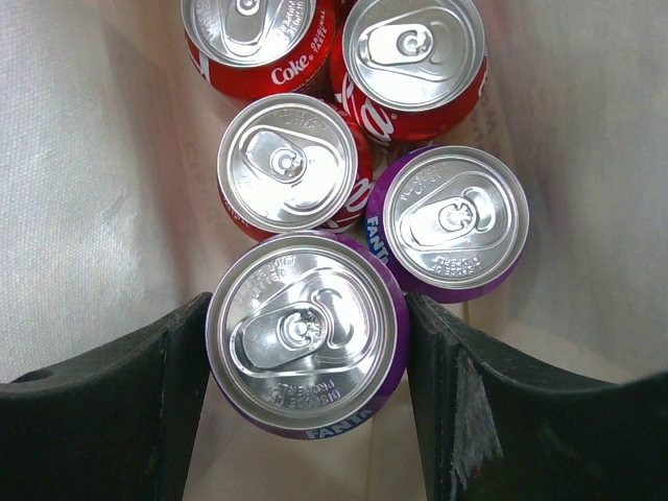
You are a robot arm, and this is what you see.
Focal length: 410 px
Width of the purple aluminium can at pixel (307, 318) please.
approximately 6 centimetres
